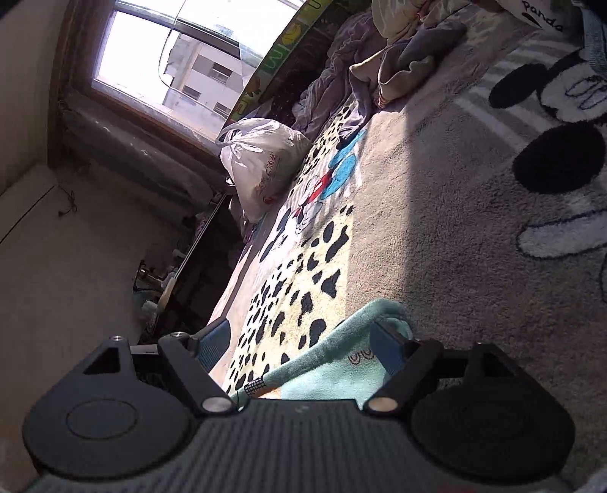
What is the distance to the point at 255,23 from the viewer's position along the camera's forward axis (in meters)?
1.093

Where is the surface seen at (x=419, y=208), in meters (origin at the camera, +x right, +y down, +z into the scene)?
(0.097, -0.039, 0.216)

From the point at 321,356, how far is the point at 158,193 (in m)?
2.022

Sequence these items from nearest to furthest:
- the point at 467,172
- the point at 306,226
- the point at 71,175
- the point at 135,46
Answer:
the point at 467,172, the point at 306,226, the point at 135,46, the point at 71,175

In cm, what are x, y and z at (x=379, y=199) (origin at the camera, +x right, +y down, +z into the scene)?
(8.5, -6.1, 29.3)

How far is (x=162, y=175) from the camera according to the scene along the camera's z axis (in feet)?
5.477

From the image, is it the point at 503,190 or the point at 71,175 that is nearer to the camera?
the point at 503,190

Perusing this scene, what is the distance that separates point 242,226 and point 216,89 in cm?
89.8

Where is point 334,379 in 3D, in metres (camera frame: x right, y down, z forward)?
(0.023, 0.083, 0.176)

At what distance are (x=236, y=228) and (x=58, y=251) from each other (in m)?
1.419

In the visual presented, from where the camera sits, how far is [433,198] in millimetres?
205

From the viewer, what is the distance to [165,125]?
5.196 ft

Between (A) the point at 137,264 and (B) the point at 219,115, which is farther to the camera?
(A) the point at 137,264

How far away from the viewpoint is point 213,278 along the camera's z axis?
1.993 meters

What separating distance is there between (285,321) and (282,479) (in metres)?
0.293

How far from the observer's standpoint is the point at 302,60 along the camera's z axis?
3.830 feet

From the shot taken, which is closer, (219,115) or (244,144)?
(244,144)

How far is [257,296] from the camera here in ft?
1.737

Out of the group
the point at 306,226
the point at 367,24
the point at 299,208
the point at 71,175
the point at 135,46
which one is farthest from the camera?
the point at 71,175

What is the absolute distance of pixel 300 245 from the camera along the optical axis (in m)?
0.439

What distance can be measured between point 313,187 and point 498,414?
22.51 inches

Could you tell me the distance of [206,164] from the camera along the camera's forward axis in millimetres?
1753

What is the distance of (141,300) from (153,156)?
3.104 feet
